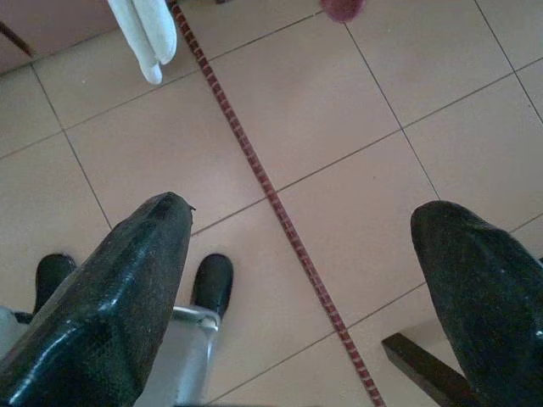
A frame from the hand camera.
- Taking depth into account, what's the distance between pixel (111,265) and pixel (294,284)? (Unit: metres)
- 0.632 m
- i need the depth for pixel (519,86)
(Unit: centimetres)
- 75.4 cm
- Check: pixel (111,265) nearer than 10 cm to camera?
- Yep
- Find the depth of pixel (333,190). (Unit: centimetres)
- 68.8 cm
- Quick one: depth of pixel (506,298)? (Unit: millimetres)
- 62 mm
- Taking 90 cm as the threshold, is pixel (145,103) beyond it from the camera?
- Nope
